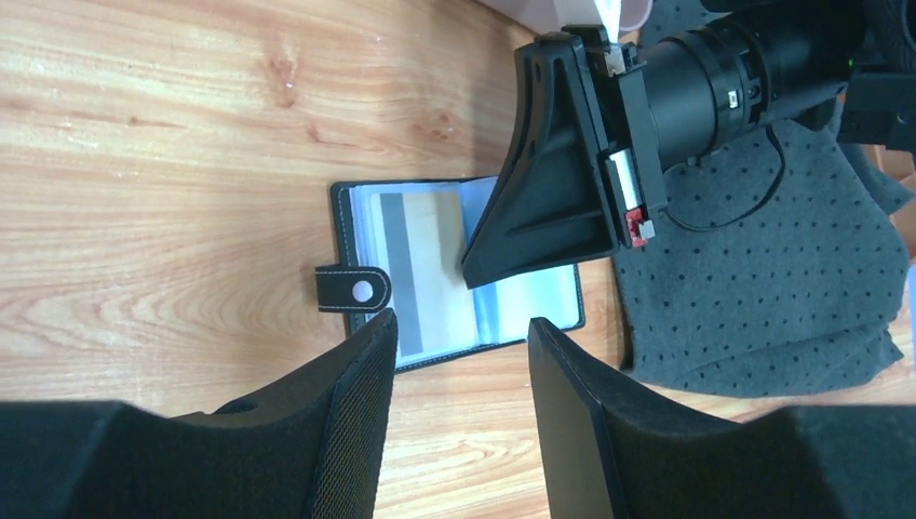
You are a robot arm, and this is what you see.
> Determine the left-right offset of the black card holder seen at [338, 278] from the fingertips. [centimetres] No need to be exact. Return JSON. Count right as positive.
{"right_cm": -6}
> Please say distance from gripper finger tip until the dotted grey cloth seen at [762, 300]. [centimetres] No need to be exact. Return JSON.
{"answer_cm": 32}
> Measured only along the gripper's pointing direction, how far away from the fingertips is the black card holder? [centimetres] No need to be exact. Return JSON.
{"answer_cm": 5}
